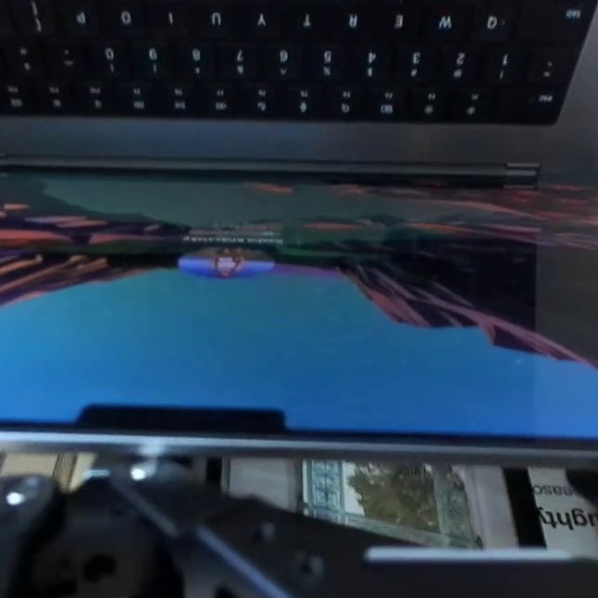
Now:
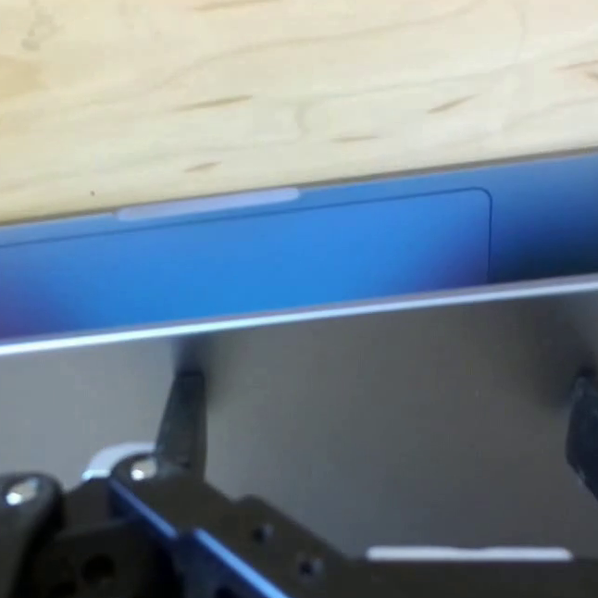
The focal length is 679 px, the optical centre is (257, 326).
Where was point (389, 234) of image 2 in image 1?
out of view
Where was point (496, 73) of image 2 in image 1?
out of view
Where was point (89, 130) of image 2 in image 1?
out of view
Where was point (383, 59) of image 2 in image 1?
out of view
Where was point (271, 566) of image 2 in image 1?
on the gripper
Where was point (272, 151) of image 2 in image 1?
out of view
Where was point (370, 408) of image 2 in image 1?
out of view
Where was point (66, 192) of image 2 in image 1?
out of view
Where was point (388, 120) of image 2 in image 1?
out of view
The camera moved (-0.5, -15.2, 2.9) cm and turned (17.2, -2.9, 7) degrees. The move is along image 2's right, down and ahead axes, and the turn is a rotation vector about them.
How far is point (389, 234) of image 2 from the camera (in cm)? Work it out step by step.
In image 1: out of view, so can't triangulate
Depth ≈ 19.8 cm
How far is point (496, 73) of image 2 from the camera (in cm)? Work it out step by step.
In image 1: out of view, so can't triangulate
Depth ≈ 18.5 cm
